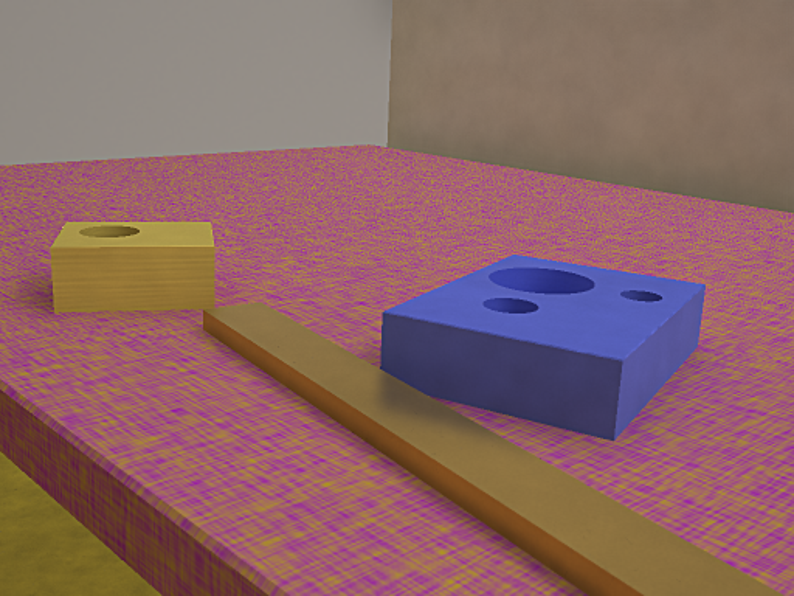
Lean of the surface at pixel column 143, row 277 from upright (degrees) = 0
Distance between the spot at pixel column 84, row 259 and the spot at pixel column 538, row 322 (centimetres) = 21
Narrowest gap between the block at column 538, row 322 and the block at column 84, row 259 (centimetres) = 11
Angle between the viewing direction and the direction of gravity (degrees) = 75
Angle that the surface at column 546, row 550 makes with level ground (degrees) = 90
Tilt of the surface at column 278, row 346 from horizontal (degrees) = 1
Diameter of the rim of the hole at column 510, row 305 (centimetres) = 2
